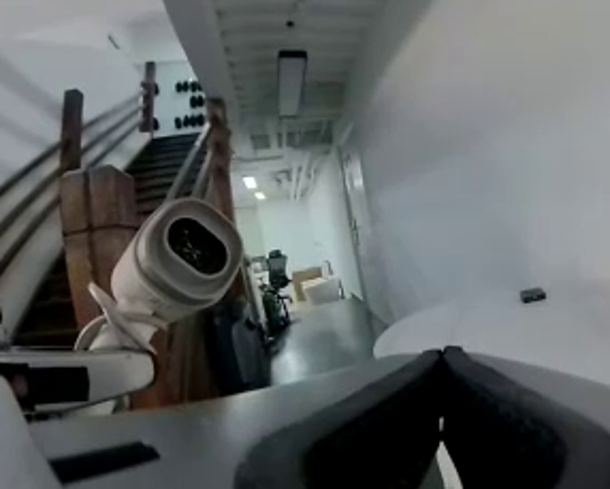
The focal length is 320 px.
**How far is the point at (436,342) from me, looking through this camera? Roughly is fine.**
The camera sees the point at (436,342) at a depth of 0.69 m.

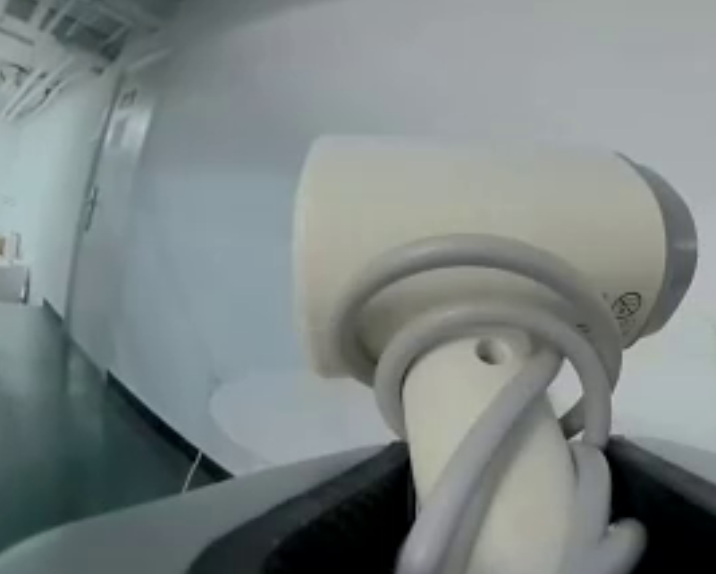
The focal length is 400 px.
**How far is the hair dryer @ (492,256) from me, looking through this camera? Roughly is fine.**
The camera sees the hair dryer @ (492,256) at a depth of 0.09 m.

